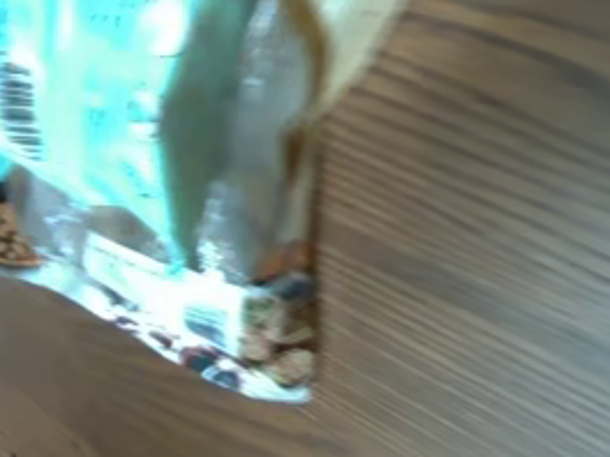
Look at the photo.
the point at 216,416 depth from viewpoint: 0.32 m
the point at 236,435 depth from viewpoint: 0.31 m
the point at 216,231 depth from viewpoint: 0.20 m
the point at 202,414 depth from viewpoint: 0.32 m
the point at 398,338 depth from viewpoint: 0.23 m
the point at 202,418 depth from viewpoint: 0.32 m
